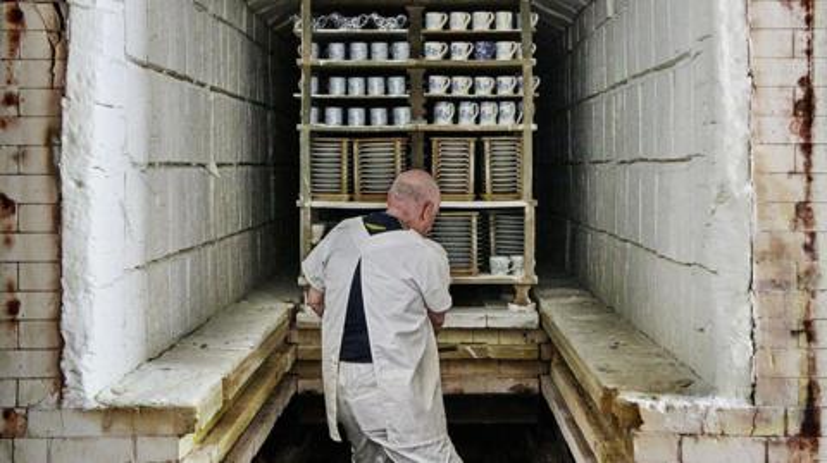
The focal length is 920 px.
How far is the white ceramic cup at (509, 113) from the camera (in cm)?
521.5
